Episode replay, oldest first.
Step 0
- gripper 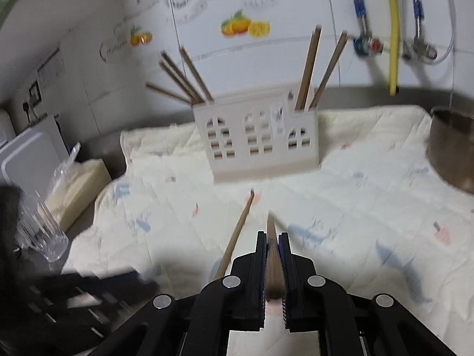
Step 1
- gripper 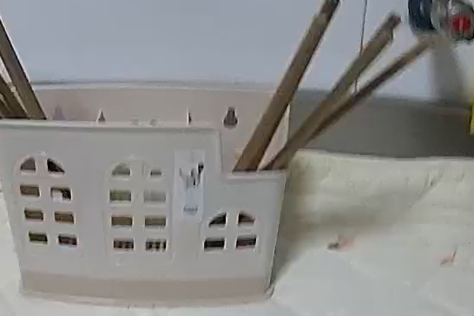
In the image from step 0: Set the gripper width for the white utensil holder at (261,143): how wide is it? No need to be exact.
19cm
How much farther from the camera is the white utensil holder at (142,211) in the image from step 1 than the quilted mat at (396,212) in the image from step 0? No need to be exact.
9cm
